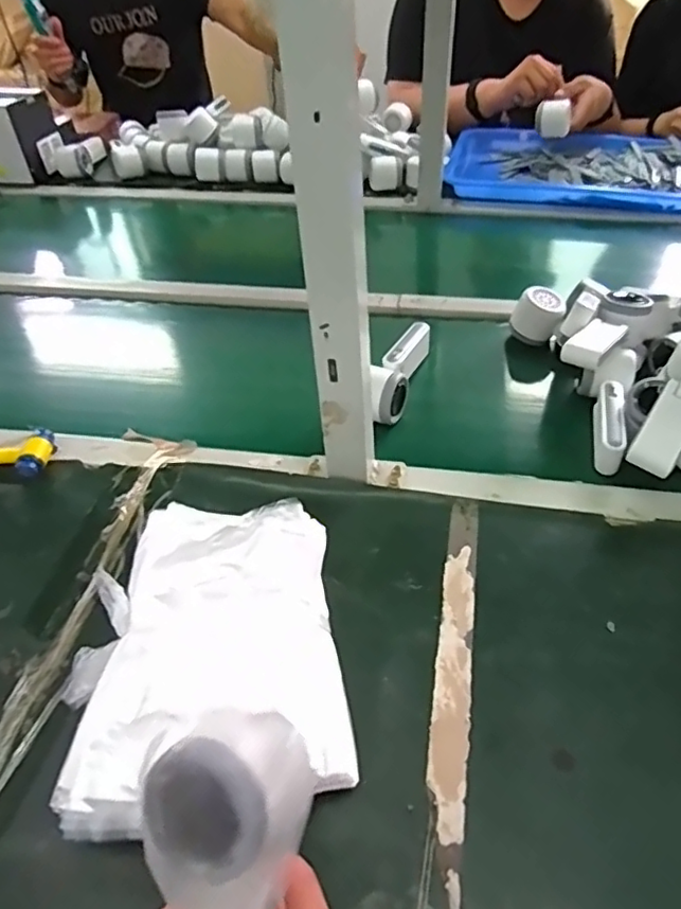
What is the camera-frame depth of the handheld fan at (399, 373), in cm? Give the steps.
Edge pixels: (418, 321), (375, 422)
Physical size across the view ~ 12.6 cm
Size in pixels = sqrt((418 - 375)**2 + (422 - 321)**2) = 110 px
Focal length ~ 620 px
Distance from the camera = focal length * physical size / size in pixels = 620 * 12.6 / 110 = 71.0 cm
